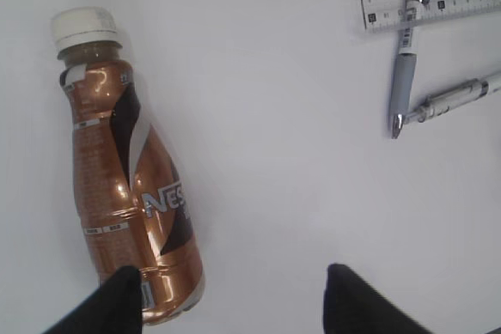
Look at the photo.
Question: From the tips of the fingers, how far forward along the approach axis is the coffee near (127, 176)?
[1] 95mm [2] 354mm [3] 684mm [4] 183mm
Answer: 1

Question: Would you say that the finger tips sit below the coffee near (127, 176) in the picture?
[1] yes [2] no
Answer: 1

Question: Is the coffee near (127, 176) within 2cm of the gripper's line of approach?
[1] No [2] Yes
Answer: 1

